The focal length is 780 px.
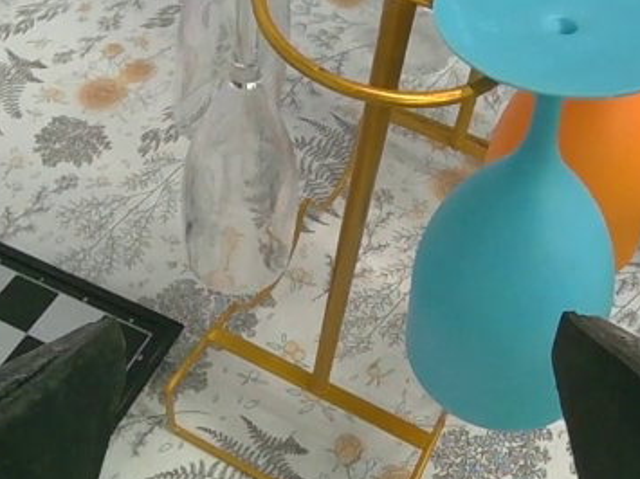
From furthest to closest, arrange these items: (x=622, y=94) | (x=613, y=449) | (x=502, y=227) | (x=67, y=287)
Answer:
(x=67, y=287) > (x=502, y=227) > (x=622, y=94) > (x=613, y=449)

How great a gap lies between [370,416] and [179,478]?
0.406 ft

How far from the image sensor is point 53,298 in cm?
52.4

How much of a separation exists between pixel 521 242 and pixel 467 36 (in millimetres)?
81

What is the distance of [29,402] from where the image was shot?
0.109 metres

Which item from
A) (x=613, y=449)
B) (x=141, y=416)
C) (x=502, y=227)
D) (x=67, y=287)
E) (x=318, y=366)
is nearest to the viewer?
(x=613, y=449)

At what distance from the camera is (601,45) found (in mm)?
208

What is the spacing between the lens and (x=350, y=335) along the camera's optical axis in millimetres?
537

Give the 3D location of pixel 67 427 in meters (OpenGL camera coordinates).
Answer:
(-0.040, -0.030, -0.124)

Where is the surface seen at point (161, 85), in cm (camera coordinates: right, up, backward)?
(-13.8, 13.5, -68.3)

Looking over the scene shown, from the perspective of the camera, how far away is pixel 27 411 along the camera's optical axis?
108 millimetres

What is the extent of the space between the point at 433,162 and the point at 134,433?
0.318m

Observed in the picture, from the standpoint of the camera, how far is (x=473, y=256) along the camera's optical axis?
27.0 centimetres

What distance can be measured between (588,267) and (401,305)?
290 millimetres

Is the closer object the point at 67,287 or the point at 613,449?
the point at 613,449

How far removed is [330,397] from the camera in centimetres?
45.5

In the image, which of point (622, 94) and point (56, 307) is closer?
point (622, 94)

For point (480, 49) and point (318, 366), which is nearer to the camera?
point (480, 49)

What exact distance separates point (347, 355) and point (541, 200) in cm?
29.0

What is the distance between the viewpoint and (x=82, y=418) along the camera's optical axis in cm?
13.0

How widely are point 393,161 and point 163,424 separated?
0.281m

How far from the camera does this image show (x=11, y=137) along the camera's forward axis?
2.096 feet

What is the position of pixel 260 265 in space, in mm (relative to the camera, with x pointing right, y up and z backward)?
(-29, -13, -387)
